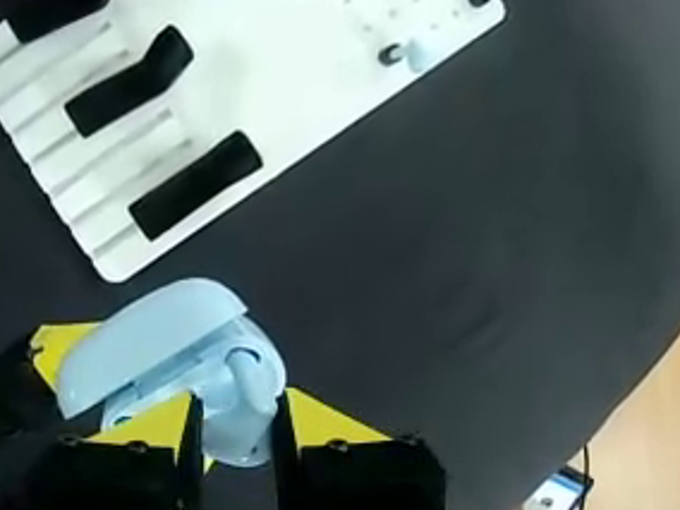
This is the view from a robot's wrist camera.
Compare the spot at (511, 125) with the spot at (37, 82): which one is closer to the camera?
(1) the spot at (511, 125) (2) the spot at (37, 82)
(2) the spot at (37, 82)
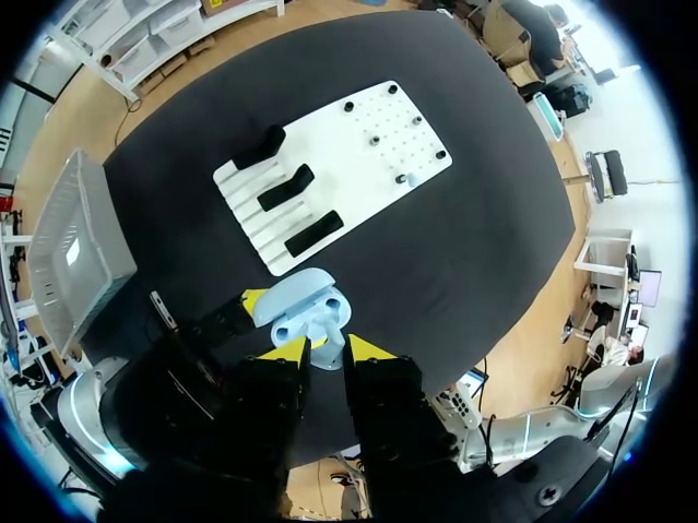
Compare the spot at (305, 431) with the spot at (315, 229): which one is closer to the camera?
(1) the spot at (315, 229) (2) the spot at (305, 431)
(1) the spot at (315, 229)
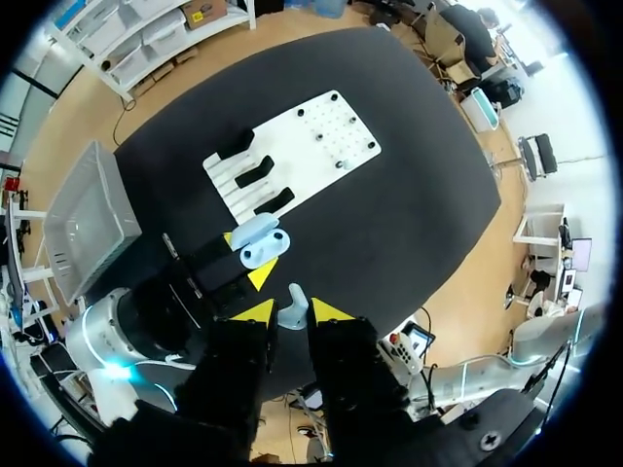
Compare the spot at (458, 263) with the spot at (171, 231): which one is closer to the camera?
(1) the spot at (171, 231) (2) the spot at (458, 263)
(1) the spot at (171, 231)
